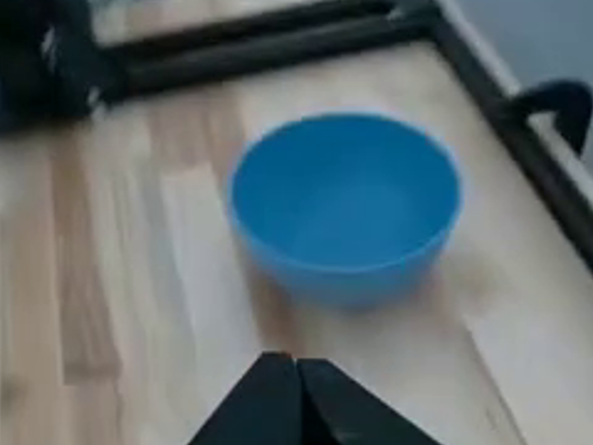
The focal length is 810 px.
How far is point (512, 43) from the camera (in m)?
2.29
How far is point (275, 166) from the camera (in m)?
0.57
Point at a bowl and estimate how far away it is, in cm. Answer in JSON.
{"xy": [344, 199], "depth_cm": 59.2}
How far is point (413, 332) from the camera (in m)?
0.53
